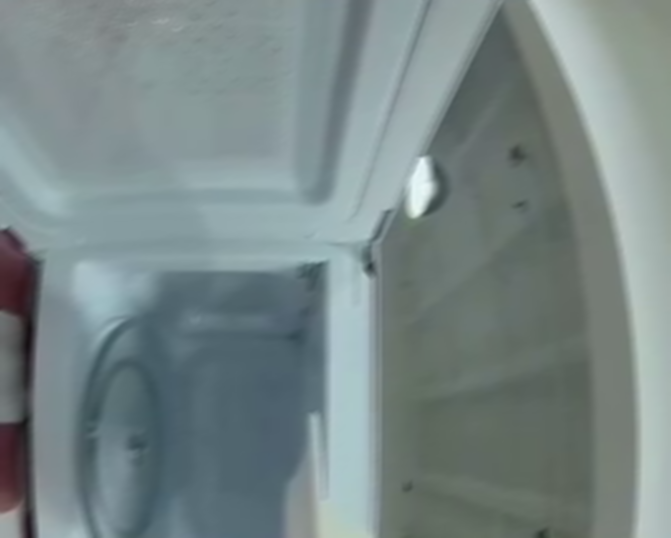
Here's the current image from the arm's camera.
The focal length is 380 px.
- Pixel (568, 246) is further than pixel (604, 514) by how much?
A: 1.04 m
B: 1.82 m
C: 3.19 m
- B
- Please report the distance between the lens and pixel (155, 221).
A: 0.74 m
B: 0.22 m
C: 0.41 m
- B
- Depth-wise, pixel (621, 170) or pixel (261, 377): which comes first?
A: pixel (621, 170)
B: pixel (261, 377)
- B
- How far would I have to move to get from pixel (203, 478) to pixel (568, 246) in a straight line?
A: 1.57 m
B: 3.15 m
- B
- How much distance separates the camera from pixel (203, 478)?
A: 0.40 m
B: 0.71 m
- A
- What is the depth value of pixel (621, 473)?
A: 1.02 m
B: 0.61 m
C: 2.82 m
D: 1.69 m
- A
